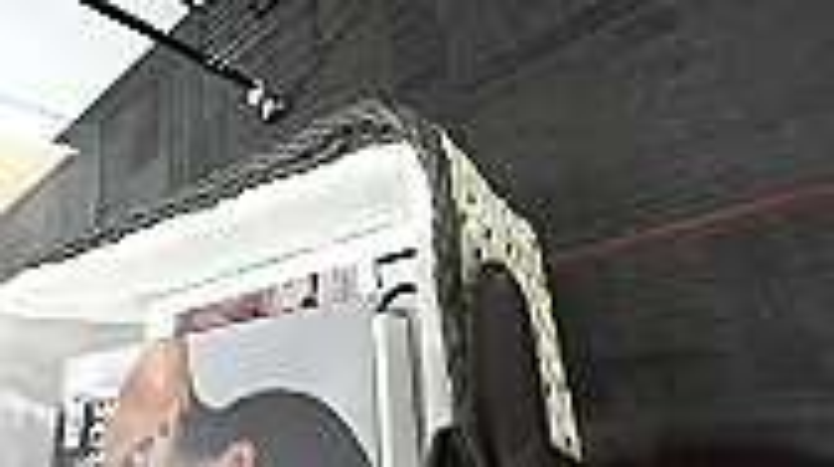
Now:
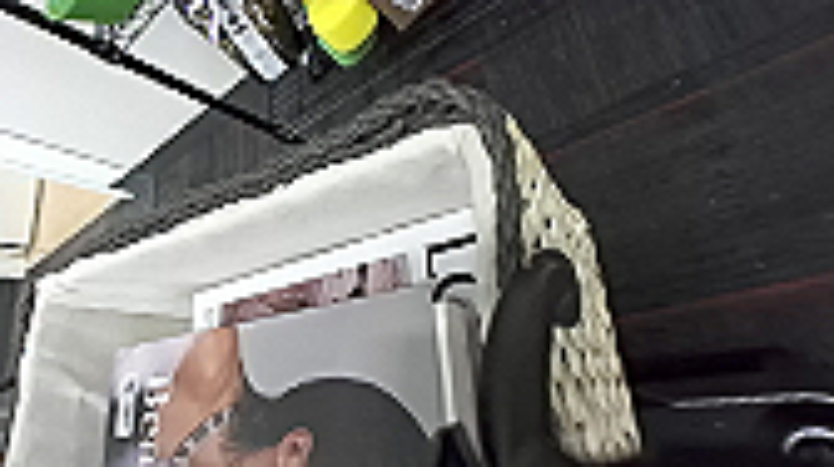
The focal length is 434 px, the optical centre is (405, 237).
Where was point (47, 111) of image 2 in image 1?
out of view
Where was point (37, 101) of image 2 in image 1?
out of view
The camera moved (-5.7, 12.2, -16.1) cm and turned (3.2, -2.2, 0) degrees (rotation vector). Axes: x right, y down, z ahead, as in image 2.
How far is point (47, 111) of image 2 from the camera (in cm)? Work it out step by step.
Match in image 1: out of view, so can't triangulate
Estimated depth: about 165.8 cm
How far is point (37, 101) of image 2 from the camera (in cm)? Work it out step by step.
Match in image 1: out of view, so can't triangulate
Estimated depth: about 161.0 cm
